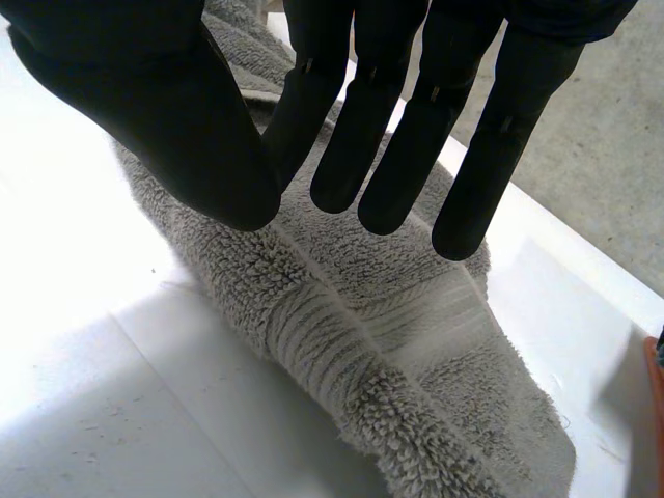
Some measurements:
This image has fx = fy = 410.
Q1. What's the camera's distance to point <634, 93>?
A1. 18.5 inches

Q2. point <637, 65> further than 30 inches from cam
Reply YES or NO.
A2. NO

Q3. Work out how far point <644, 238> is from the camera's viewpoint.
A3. 19.8 inches

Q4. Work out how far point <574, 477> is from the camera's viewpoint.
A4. 7.5 inches

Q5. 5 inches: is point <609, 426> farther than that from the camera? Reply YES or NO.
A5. YES

